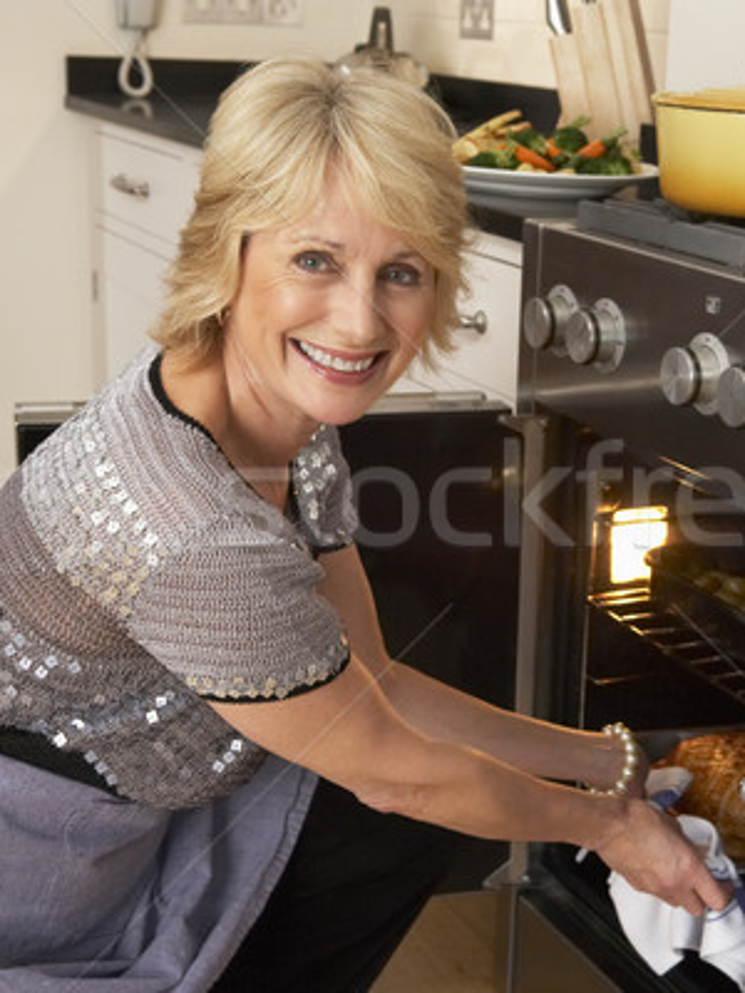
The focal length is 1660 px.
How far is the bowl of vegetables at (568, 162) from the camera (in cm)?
214.1
